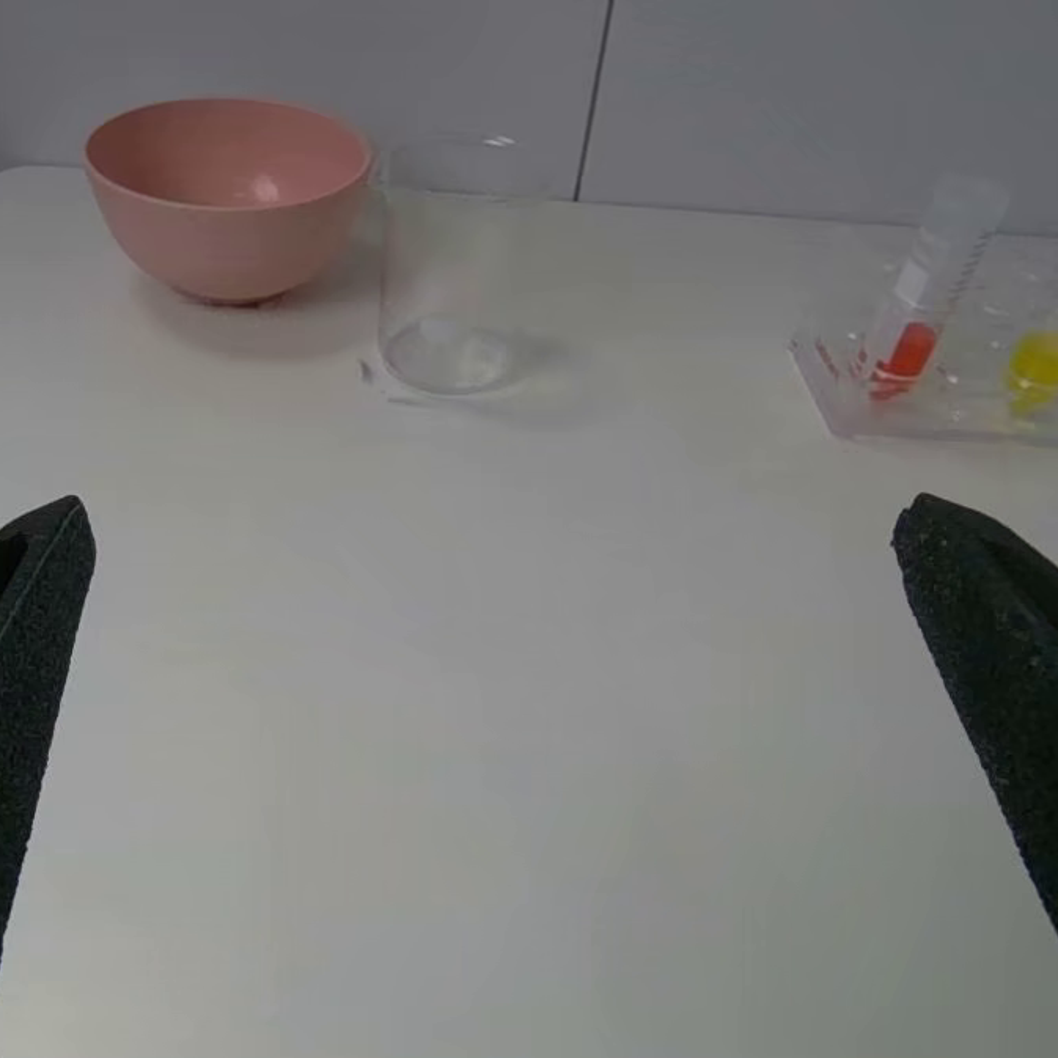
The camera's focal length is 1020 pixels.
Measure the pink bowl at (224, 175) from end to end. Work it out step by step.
Physical span ≈ 12.9 cm
Edges: (98, 201), (360, 201)
Span in pixels = 360 − 98 = 262 px
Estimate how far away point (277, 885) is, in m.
0.31
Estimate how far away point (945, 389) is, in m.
0.52
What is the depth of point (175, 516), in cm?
43.0
